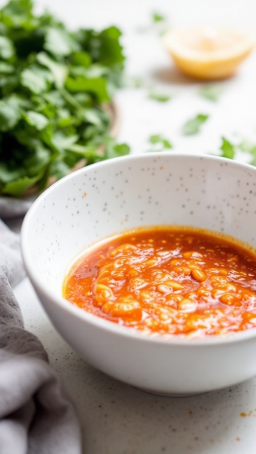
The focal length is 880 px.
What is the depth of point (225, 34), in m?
0.738
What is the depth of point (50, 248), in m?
0.474
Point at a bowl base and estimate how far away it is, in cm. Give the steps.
Pixel: (169, 393)
Opposite edges: (135, 387), (205, 392)
Span in pixels = √((205 - 135)² + (392 - 387)²) = 70 px
Actual span ≈ 3.5 cm
Distance from the camera = focal length × actual span / span in pixels = 880 × 3.5 / 70 = 44.0 cm
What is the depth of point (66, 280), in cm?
47.3
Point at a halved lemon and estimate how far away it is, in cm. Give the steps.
Pixel: (208, 50)
Opposite edges: (166, 49), (250, 51)
Span in pixels = √((250 - 166)² + (51 - 49)²) = 84 px
Actual span ≈ 6.9 cm
Distance from the camera = focal length × actual span / span in pixels = 880 × 6.9 / 84 = 72.3 cm
